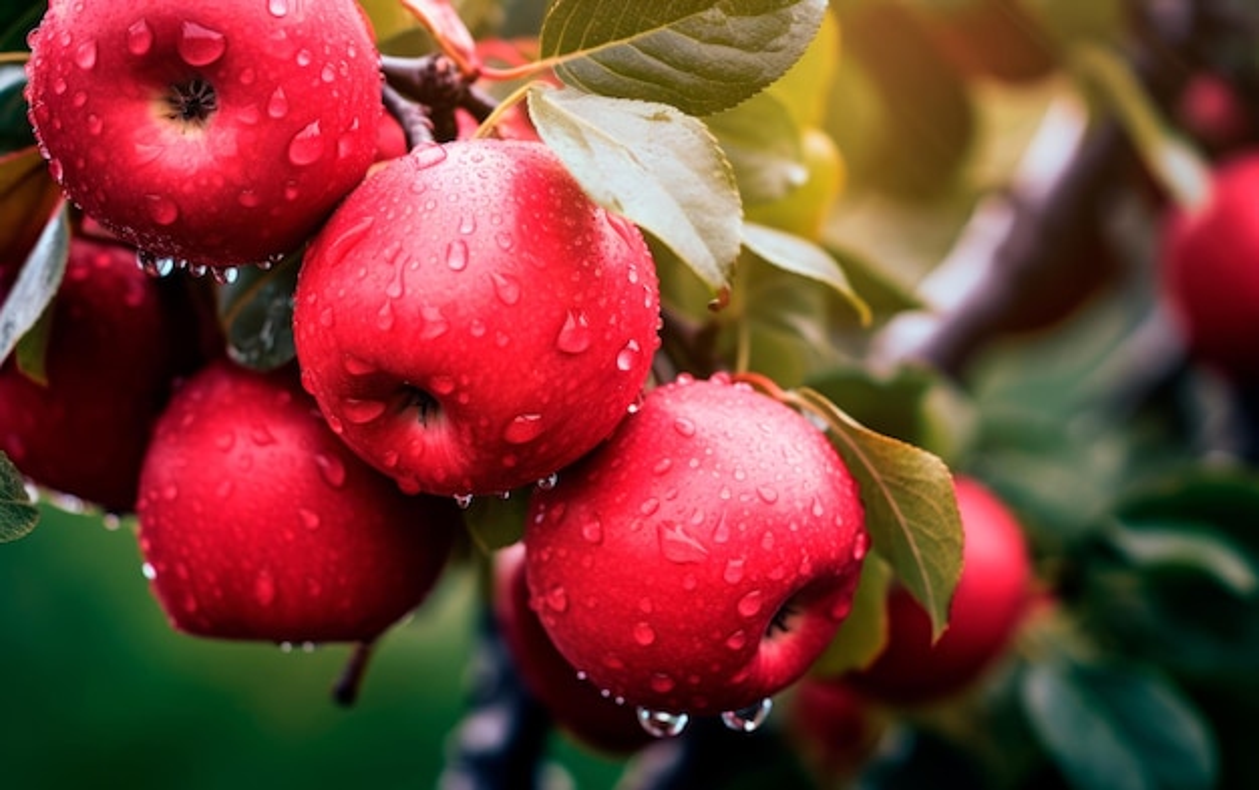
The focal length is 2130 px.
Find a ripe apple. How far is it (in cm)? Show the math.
Position in the image: (475, 316)
Endpoints: (302, 364), (652, 268)
Apparent size = sqrt((652 - 302)^2 + (364 - 268)^2) = 363 px
True size: about 7.0 cm
Depth = focal length * true size / apparent size = 2130 * 7.0 / 363 = 41.1 cm
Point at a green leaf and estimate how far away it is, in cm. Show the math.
Position in the image: (902, 505)
Endpoints: (815, 390), (948, 618)
Apparent size = sqrt((948 - 815)^2 + (618 - 390)^2) = 264 px
True size: about 5.8 cm
Depth = focal length * true size / apparent size = 2130 * 5.8 / 264 = 46.8 cm
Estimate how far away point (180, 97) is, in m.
0.416
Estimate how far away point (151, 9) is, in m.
0.409
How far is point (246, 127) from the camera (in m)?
0.412
